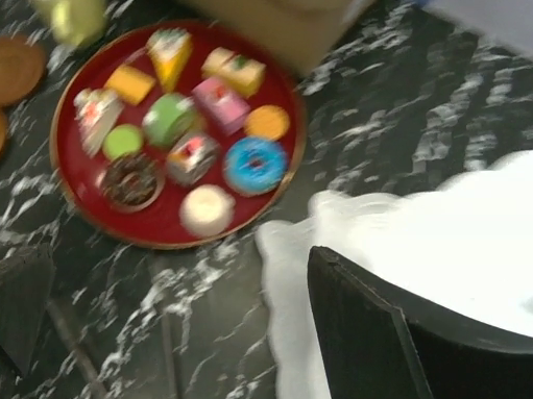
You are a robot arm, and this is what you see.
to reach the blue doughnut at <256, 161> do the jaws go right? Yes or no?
yes
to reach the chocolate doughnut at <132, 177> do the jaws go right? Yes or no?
no
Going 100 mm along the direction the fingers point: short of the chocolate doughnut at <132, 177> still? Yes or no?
yes
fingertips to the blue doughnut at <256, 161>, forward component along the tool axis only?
approximately 283 mm
